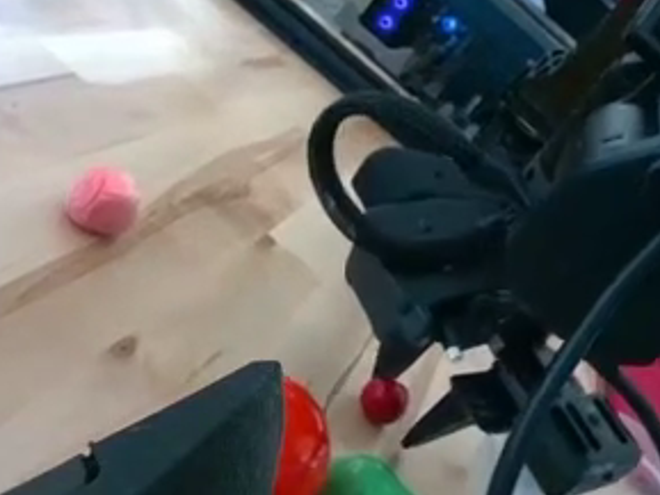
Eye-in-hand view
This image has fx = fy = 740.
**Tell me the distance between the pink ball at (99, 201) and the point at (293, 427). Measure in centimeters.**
16 centimeters

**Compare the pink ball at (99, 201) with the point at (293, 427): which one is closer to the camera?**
the point at (293, 427)

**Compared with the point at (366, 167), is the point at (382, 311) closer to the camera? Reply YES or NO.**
YES

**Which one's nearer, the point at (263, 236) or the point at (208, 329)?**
the point at (208, 329)

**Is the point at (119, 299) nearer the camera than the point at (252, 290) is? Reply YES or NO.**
YES

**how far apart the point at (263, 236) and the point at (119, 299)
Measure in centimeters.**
14 centimeters

